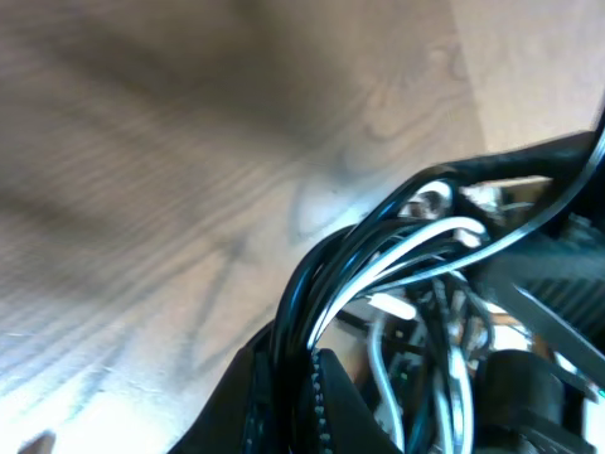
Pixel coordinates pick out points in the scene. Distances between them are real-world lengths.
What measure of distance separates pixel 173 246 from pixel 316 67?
23.1cm

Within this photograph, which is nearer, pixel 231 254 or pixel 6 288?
pixel 6 288

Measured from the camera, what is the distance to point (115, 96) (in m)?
0.230

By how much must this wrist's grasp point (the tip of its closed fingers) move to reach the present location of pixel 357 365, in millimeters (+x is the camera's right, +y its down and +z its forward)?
(54, 92, 280)

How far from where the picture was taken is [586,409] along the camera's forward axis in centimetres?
30.8

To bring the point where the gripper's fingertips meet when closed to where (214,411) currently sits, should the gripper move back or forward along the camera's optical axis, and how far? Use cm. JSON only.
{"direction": "back", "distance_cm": 3.0}

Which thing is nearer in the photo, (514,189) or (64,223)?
(514,189)

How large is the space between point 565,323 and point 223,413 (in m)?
0.119

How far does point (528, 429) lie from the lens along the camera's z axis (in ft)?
0.969

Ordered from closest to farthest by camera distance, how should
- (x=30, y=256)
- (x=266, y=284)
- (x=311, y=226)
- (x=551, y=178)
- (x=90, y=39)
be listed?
(x=551, y=178) < (x=30, y=256) < (x=90, y=39) < (x=266, y=284) < (x=311, y=226)

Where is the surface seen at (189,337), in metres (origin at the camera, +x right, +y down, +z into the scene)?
(-0.072, 0.070, 0.257)

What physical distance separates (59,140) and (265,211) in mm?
152

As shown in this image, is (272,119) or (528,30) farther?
(528,30)

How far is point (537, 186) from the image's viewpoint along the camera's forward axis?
16.6 centimetres

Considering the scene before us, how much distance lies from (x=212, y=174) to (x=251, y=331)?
116 millimetres

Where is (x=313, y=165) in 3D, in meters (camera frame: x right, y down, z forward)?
(0.009, -0.055, 0.372)

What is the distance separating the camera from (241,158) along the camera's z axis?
30.4 centimetres

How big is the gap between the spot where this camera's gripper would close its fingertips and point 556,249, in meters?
0.091

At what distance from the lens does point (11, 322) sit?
0.602 feet

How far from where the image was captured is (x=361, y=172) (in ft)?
1.433

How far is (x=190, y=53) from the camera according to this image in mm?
273

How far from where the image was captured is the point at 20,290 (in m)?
0.187

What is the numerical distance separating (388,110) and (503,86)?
1.171 ft

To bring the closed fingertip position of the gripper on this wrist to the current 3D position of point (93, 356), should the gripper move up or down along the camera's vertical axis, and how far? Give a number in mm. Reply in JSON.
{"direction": "down", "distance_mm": 34}

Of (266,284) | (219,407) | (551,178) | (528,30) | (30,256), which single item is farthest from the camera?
(528,30)

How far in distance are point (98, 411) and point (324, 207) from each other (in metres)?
0.242

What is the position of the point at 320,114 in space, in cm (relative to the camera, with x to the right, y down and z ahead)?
(1.7, -10.6, 38.6)
